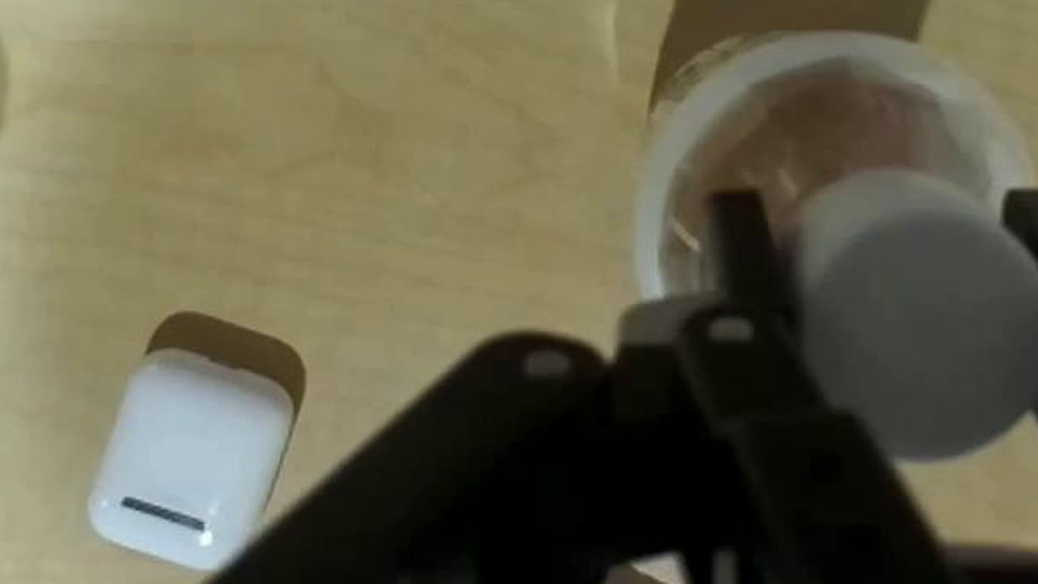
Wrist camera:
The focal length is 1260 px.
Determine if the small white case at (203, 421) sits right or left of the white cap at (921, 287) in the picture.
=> left
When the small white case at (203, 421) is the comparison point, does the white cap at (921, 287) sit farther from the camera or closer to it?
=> closer
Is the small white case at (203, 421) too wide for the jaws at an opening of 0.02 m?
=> yes
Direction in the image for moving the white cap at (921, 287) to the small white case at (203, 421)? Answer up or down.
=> down
